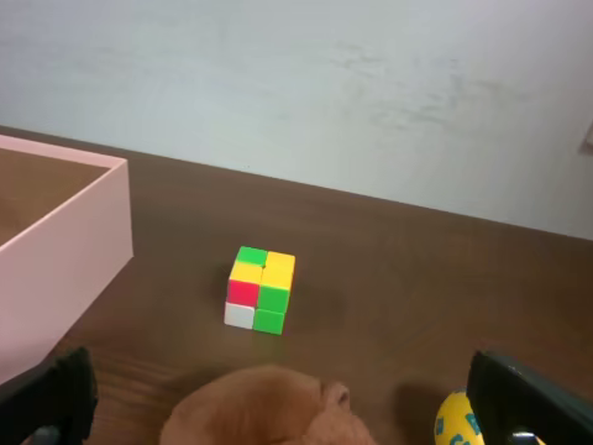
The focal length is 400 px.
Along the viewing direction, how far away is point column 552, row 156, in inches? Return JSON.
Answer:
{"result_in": 22.3}
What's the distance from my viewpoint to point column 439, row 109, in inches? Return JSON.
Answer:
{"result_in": 21.8}
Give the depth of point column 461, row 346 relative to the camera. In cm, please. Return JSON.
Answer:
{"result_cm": 36.6}
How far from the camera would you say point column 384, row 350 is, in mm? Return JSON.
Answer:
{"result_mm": 346}
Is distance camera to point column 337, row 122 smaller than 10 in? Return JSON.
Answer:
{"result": false}
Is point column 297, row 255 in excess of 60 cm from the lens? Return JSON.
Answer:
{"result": false}
